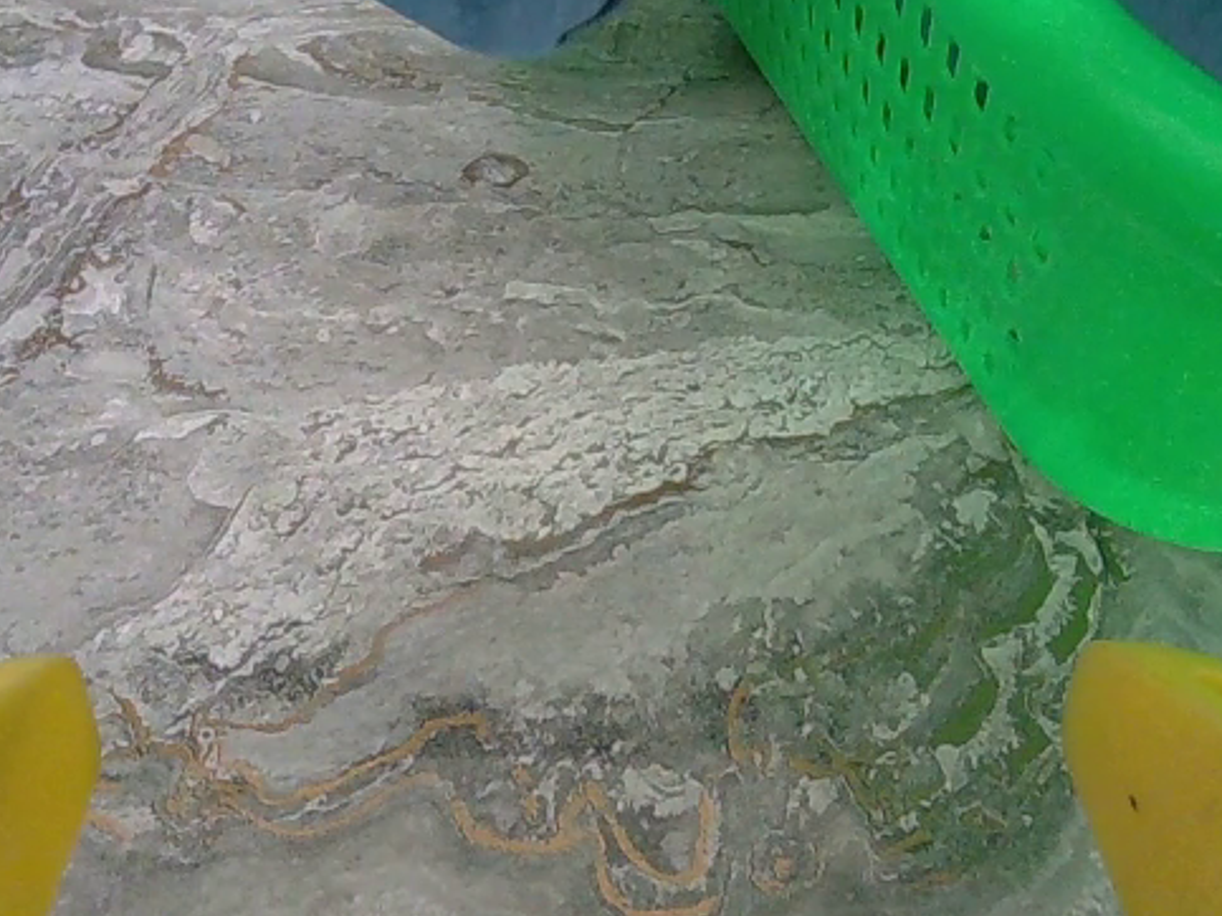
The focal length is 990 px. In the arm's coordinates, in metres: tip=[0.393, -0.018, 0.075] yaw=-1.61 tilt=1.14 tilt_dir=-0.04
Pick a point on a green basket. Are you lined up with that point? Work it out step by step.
Green basket: at (1215, 393)
Going straight down, the gripper lands at: (587, 845)
Error right in the picture ≈ 0.072 m
Error up in the picture ≈ 0.031 m
Picture right, in the arm's axes = (cos(yaw), sin(yaw)) = (cos(-1.61), sin(-1.61)) = (-0.039, -0.999)
Picture up, in the arm's axes = (-sin(yaw), cos(yaw)) = (0.999, -0.039)
Move = error right · picture right + error up · picture up = 0.072 · (-0.039, -0.999) + 0.031 · (0.999, -0.039) = (0.028, -0.073) m
New position = tip + move = (0.393, -0.018) + (0.028, -0.073) = (0.421, -0.091) m
Length of the move = √(0.028² + (-0.073)²) = 0.078 m
Lined up (within 0.02 m)? 0.078 ≥ 0.02, so no
